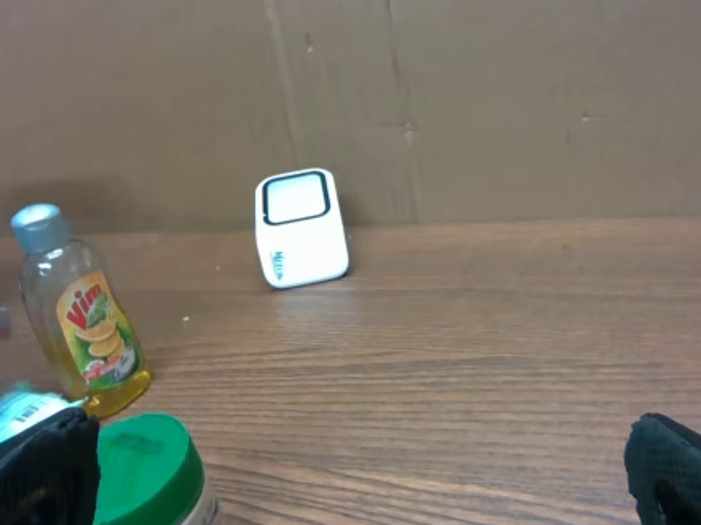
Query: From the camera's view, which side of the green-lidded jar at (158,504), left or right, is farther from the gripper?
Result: left
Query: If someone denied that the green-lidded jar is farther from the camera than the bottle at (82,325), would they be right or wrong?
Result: right
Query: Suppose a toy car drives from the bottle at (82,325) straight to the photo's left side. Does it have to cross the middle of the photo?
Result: no
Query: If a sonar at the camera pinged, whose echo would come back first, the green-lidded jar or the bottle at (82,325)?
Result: the green-lidded jar
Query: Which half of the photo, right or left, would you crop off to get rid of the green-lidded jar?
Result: left
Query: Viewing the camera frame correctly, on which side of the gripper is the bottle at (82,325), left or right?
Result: left
